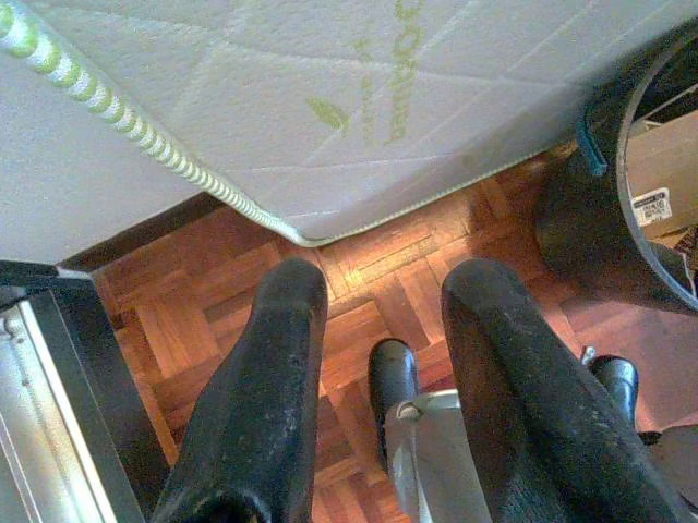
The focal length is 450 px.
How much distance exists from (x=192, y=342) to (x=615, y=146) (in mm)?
590

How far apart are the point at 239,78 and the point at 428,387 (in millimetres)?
549

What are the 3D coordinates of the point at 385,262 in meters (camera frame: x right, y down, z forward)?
(0.048, 0.002, 0.644)

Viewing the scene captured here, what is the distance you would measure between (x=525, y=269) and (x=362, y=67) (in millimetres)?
511

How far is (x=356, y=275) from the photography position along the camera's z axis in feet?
2.12

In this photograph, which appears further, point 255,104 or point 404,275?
point 404,275

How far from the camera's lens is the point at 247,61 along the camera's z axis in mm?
163

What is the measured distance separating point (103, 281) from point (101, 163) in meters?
0.35

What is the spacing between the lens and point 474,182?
0.64 meters

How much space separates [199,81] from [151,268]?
567 mm

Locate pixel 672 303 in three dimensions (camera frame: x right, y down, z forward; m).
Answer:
(0.263, 0.035, 0.355)

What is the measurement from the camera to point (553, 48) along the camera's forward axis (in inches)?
10.58

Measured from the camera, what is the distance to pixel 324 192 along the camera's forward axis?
34.6 centimetres

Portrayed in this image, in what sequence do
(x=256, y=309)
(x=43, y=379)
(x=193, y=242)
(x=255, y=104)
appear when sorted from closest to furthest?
1. (x=256, y=309)
2. (x=255, y=104)
3. (x=43, y=379)
4. (x=193, y=242)

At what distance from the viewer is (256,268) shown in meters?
0.66

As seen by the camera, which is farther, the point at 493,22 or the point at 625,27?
the point at 625,27

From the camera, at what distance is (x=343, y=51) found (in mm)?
182

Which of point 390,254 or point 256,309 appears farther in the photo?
point 390,254

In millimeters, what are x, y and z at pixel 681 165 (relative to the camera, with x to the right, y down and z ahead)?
(324, -95, 425)

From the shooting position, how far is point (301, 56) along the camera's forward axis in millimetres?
173

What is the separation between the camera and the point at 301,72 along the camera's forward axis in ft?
0.60

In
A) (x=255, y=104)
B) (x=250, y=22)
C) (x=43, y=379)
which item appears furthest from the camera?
(x=43, y=379)

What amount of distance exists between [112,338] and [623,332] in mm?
748
